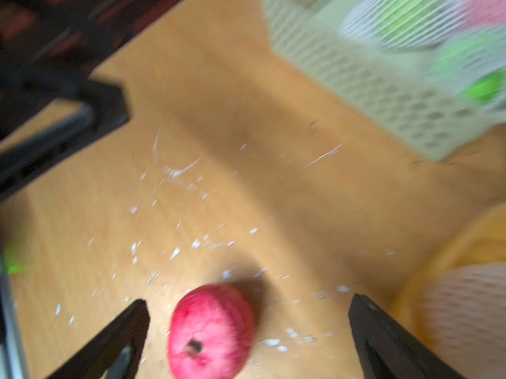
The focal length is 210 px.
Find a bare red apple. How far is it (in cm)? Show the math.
Position in the image: (211, 330)
Opposite edges: (169, 330), (256, 330)
Size in the image = 256 - 169 = 87 px
Real size ≈ 6.9 cm
Distance = focal length · real size / size in the image = 210 · 6.9 / 87 = 16.7 cm
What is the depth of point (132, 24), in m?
0.501
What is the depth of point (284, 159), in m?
0.267
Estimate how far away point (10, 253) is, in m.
0.308
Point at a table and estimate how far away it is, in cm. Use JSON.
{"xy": [234, 165], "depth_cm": 28.0}
